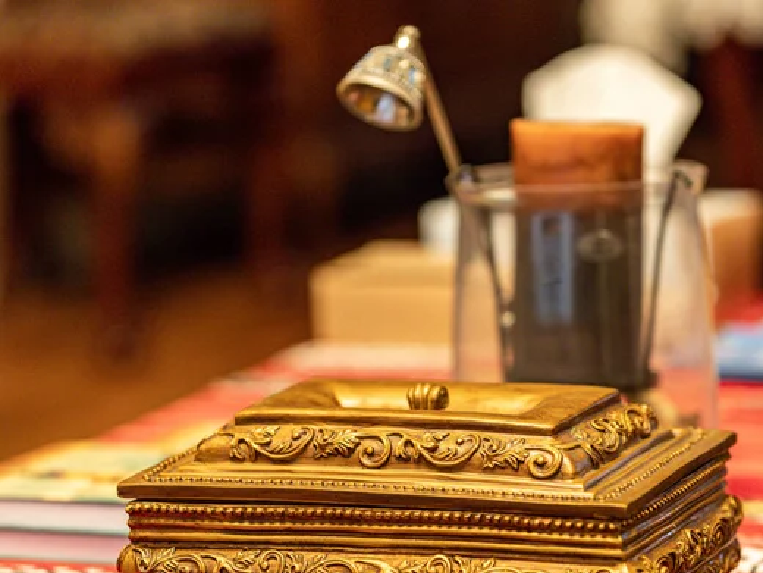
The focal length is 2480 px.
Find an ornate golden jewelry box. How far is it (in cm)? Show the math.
Location: (432, 537)
Edge pixels: (119, 559), (740, 519)
Apparent span = √((740 - 119)² + (559 - 519)²) = 622 px
Real span ≈ 22.0 cm
Depth = focal length × real span / apparent span = 2480 × 22.0 / 622 = 87.7 cm
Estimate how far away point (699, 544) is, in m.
0.905
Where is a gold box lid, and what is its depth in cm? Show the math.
Location: (440, 451)
Edge pixels: (119, 487), (731, 442)
Apparent span = √((731 - 119)² + (487 - 442)²) = 614 px
Real span ≈ 22.0 cm
Depth = focal length × real span / apparent span = 2480 × 22.0 / 614 = 88.9 cm
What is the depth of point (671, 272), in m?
1.146
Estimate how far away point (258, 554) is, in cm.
88.6
